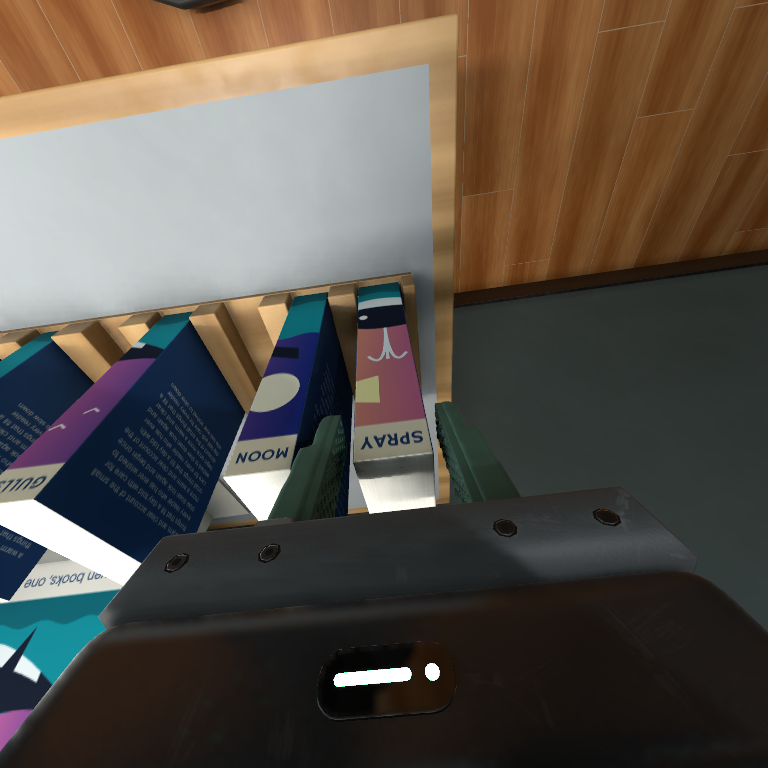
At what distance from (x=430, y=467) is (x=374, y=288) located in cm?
17.2

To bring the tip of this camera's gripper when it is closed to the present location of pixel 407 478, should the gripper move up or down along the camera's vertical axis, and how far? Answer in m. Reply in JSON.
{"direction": "down", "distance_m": 0.020}

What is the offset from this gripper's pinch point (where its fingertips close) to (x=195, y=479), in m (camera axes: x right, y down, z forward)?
(-0.148, 0.052, 0.076)

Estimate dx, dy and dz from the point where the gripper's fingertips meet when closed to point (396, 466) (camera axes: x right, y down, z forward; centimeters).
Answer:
(0.2, 1.3, -3.1)

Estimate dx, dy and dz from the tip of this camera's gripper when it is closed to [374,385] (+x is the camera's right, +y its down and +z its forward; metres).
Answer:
(-0.008, -0.021, 0.002)

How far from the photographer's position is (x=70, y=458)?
152 mm

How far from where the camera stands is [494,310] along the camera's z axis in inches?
39.55

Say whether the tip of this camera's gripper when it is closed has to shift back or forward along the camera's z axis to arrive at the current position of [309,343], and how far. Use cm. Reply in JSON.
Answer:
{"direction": "forward", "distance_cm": 4.2}

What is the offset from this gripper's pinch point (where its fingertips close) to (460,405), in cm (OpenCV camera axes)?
(17.1, 2.7, 54.5)

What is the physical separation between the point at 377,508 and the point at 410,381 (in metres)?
0.066

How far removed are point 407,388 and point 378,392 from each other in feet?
0.049

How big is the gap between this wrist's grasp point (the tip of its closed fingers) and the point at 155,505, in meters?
0.164

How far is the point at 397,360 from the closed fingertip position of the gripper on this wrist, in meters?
0.039

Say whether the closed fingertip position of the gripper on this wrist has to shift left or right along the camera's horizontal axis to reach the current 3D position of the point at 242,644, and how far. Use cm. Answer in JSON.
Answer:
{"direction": "left", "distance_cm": 2.6}

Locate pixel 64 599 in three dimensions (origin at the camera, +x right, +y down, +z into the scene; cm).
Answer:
(-35.0, 23.6, 34.0)

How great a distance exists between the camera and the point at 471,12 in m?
0.684

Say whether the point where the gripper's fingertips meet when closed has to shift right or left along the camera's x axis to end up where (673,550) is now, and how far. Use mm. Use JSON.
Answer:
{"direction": "right", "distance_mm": 49}

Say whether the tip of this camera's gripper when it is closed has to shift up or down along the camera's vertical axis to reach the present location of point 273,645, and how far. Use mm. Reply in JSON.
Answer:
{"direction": "down", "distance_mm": 20}

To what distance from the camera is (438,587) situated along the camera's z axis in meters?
0.056

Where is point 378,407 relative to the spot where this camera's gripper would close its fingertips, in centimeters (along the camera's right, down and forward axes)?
(-0.6, -1.0, -1.1)
